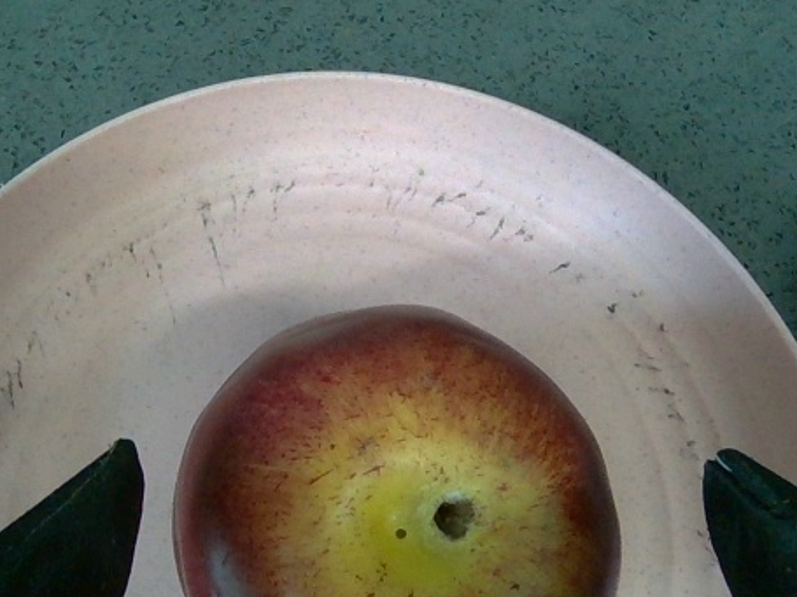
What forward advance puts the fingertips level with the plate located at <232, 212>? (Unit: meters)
0.110 m
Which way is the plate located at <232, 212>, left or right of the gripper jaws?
left
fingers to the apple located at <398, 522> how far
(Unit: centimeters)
0.8 cm
